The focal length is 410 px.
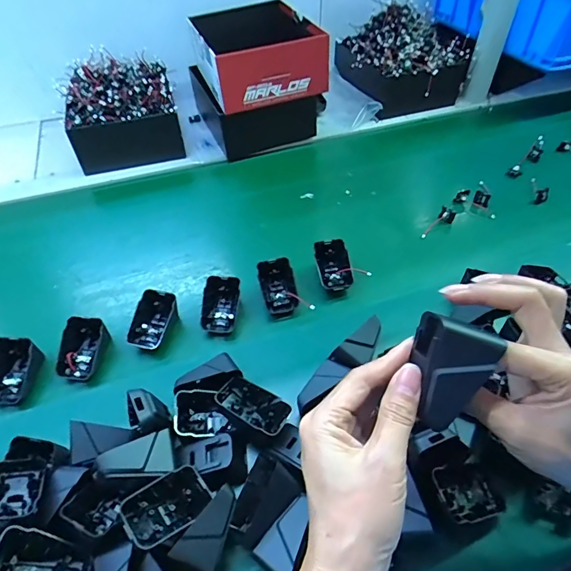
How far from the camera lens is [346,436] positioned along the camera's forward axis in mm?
239

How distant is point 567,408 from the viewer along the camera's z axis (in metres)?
0.237

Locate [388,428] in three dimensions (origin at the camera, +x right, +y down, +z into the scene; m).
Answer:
(0.058, 0.081, 0.232)

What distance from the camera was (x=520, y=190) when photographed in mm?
672

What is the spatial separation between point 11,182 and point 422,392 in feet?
2.632

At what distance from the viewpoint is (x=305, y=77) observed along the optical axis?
0.692 meters

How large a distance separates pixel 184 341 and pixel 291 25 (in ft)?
2.044

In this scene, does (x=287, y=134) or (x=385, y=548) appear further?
(x=287, y=134)

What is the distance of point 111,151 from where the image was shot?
715mm

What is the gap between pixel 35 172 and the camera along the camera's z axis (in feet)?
2.467

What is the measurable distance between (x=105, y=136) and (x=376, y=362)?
2.090 ft

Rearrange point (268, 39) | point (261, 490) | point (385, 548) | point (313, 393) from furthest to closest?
point (268, 39)
point (313, 393)
point (261, 490)
point (385, 548)

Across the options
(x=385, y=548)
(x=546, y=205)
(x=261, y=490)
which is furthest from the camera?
(x=546, y=205)

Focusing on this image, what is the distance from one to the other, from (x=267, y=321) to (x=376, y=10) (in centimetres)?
74.0

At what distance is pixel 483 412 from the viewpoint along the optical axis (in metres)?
0.254

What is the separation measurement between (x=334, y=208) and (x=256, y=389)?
376 millimetres

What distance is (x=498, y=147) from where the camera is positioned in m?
0.798

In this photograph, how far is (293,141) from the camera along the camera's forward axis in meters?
0.779

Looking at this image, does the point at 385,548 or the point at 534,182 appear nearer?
the point at 385,548

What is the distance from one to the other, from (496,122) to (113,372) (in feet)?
2.811

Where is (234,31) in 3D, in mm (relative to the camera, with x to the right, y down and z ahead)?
(-111, -558, 901)

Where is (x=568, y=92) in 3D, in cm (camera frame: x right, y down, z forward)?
(64.1, -43.7, 92.8)

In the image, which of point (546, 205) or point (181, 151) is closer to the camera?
point (546, 205)
